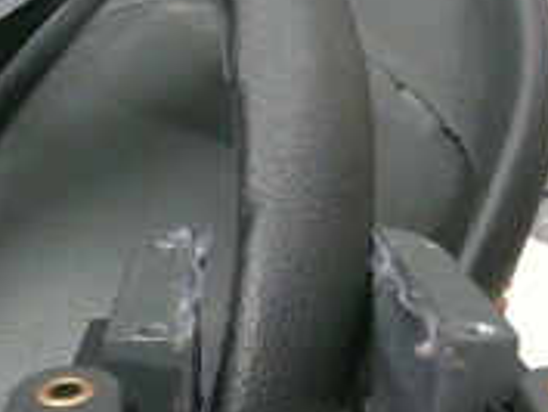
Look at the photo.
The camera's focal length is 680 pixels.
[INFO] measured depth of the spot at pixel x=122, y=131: 15.7 centimetres.
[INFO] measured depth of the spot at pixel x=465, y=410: 7.3 centimetres.
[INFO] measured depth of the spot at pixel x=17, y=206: 14.7 centimetres.
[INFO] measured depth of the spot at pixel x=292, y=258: 8.7 centimetres.
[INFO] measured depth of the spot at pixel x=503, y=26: 15.8 centimetres.
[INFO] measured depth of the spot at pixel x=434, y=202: 14.0 centimetres.
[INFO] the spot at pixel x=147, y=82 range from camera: 16.4 centimetres.
